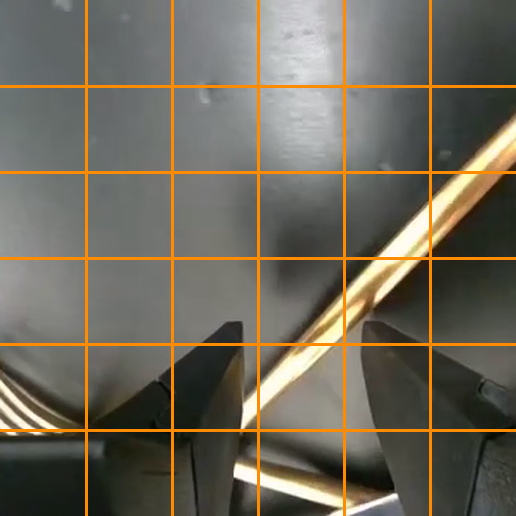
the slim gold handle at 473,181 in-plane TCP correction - 1.3 inches right, then 1.5 inches up
